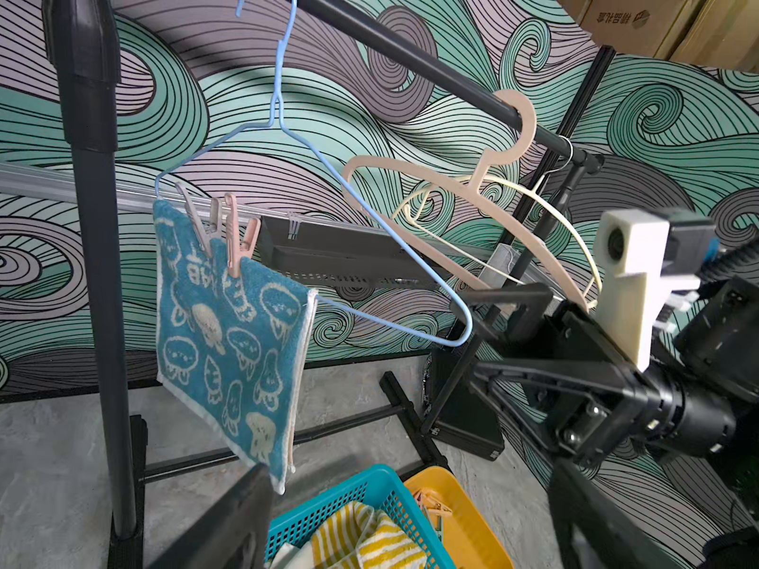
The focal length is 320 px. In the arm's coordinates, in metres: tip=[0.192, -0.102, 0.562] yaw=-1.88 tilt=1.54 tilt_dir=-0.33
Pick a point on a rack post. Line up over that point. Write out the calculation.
Rack post: at (96, 270)
Spot straight below the gripper: below the picture
Error right in the picture ≈ -0.231 m
Error up in the picture ≈ 0.176 m
Picture right, in the arm's axes = (cos(yaw), sin(yaw)) = (cos(-1.88), sin(-1.88)) = (-0.304, -0.953)
Picture up, in the arm's axes = (-sin(yaw), cos(yaw)) = (0.953, -0.304)
Move = error right × picture right + error up × picture up = -0.231 × (-0.304, -0.953) + 0.176 × (0.953, -0.304) = (0.238, 0.167) m
Target = tip + move = (0.192, -0.102) + (0.238, 0.167) = (0.430, 0.065) m
Distance to move = √(0.238² + 0.167²) = 0.291 m
Lined up already (within 0.02 m)? 0.291 ≥ 0.02, so no
